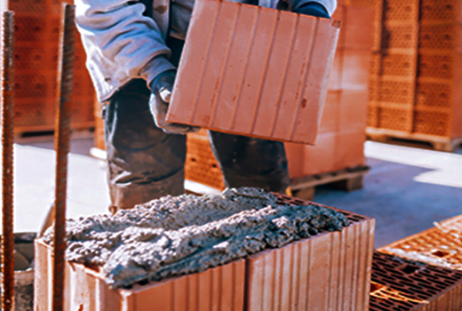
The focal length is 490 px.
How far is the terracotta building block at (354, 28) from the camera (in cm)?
374.4
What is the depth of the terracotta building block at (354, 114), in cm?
381.2
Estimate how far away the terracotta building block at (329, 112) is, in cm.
363.5
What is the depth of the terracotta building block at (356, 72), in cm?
379.3
